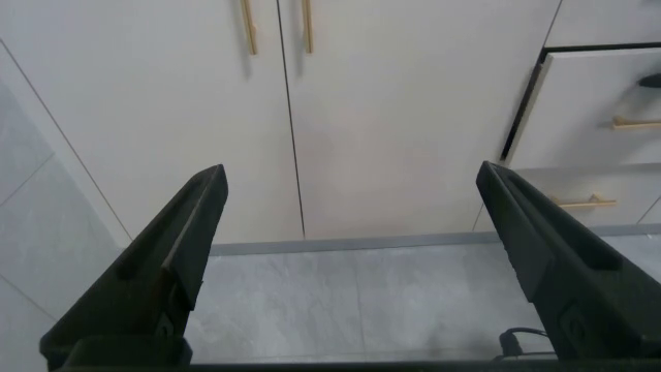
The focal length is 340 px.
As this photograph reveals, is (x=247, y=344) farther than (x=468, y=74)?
Yes

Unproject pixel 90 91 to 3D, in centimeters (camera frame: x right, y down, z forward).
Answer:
(-36.7, -15.2, 51.9)

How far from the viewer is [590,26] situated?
1.683 feet

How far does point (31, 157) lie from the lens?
53.6 centimetres

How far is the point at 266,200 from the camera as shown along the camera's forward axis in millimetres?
707

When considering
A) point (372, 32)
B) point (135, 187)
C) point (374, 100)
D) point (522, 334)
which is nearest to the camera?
point (372, 32)

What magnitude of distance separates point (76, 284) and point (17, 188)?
0.688 feet

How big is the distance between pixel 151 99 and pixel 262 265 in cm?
49.6

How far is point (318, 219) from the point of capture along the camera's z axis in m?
0.757

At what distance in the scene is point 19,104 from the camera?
0.516 m

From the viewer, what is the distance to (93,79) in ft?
1.659

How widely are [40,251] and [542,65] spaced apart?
876 millimetres

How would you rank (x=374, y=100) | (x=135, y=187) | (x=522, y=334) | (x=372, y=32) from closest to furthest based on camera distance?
(x=372, y=32), (x=374, y=100), (x=135, y=187), (x=522, y=334)

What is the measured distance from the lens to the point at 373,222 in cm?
77.7

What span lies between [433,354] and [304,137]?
0.537 meters

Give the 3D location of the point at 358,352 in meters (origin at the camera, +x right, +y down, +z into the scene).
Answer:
(0.064, 0.350, 0.725)

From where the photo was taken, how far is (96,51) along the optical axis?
1.575 feet

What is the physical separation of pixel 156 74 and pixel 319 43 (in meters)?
0.250

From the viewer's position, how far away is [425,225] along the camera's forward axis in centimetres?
79.3

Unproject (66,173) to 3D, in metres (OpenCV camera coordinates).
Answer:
(-0.472, -0.030, 0.605)

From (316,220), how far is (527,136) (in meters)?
0.454

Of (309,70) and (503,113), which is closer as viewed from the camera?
(309,70)

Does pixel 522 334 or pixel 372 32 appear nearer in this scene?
pixel 372 32
